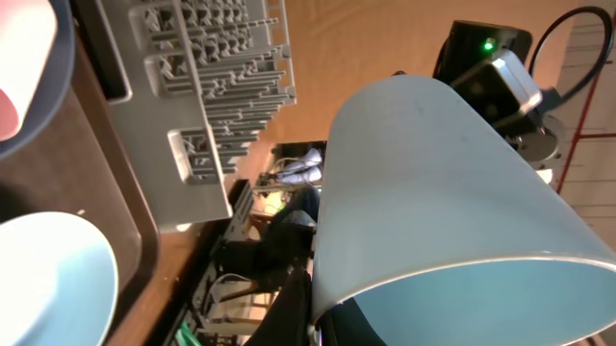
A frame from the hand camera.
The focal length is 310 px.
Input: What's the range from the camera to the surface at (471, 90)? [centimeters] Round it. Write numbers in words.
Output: twenty-three centimetres
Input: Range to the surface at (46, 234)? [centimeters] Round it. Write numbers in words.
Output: twenty-two centimetres
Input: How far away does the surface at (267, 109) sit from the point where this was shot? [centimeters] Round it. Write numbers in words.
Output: sixty-two centimetres
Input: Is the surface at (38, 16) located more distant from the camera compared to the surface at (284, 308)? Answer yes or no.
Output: yes
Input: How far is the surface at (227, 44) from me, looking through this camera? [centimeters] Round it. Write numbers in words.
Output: fifty-five centimetres
